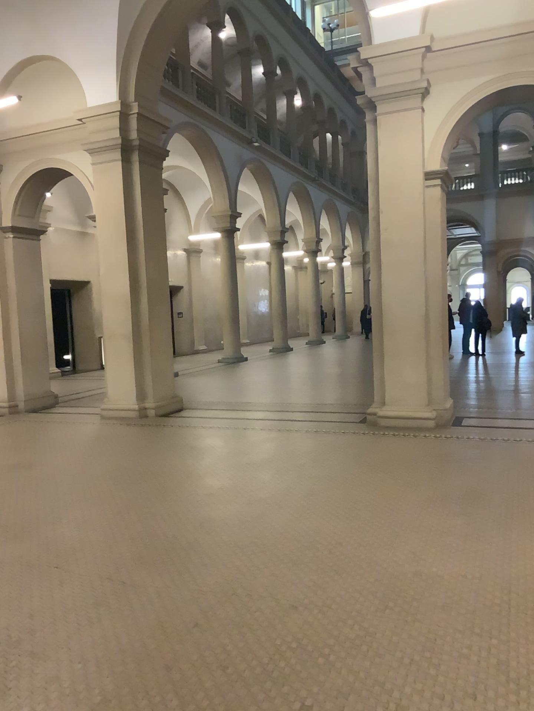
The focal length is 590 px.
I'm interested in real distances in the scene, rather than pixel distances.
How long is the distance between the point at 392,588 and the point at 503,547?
3.02 ft

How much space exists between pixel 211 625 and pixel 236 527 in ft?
4.19

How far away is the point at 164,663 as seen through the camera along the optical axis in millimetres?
2625

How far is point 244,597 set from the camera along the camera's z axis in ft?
10.5

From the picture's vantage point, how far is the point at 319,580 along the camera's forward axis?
335 centimetres

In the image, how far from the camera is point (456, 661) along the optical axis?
257cm

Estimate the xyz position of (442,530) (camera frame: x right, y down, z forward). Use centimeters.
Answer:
(120, 124, 400)

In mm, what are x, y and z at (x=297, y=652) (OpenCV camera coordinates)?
(144, 1380, 2668)

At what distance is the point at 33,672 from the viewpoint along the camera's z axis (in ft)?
8.53

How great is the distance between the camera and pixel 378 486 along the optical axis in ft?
16.4

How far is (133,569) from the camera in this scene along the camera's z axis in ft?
11.8

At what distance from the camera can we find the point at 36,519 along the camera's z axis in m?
4.52

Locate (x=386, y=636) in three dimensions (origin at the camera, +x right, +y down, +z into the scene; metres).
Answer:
(0.57, 1.36, 2.77)

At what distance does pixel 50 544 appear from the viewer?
13.3ft
